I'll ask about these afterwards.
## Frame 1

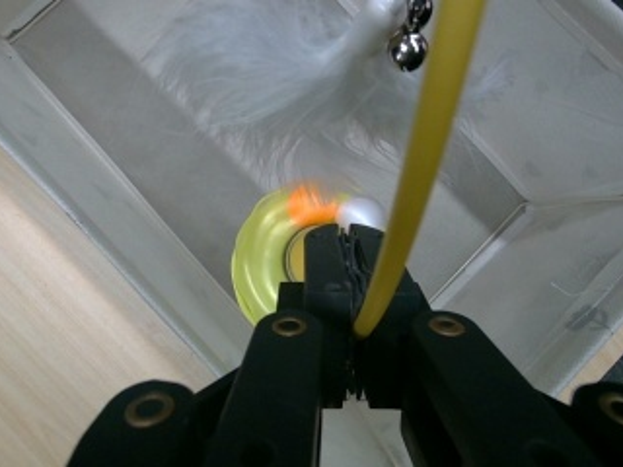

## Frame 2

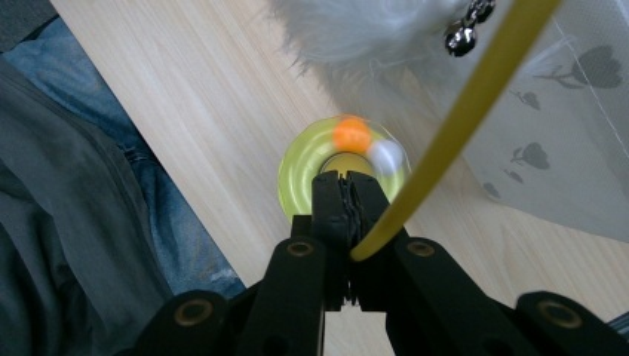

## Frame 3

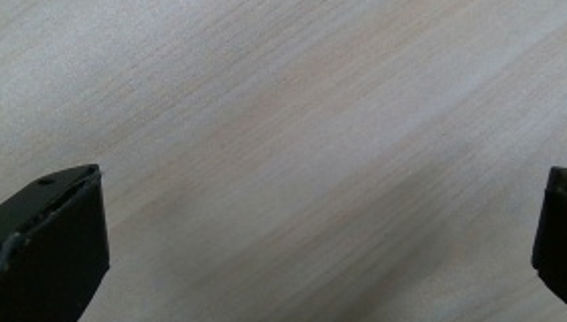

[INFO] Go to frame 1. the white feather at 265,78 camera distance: 38.8 centimetres.
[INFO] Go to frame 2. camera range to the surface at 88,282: 33.8 centimetres.
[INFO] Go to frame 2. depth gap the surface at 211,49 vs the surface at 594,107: 17.5 centimetres.
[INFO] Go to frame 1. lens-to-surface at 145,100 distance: 38.9 centimetres.
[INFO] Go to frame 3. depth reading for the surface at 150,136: 11.5 centimetres.
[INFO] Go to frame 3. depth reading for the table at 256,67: 11.5 centimetres.
